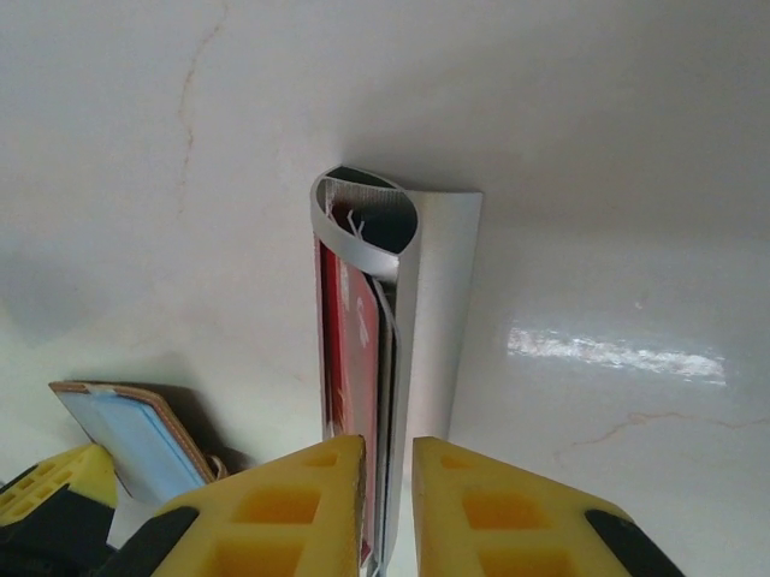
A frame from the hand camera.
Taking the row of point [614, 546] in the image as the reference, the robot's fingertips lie above it.
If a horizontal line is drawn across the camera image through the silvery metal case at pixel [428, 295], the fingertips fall below it.
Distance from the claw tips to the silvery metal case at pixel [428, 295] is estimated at 5.4 centimeters.
